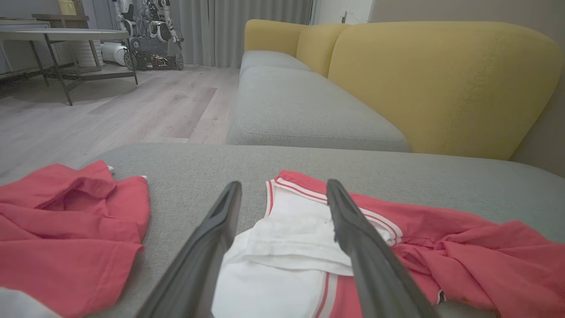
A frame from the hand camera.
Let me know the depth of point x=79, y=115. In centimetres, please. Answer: 132.8
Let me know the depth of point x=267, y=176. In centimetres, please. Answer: 32.9
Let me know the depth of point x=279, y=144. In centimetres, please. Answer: 58.4
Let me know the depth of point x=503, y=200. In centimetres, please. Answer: 33.4
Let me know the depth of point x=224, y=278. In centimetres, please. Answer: 18.4
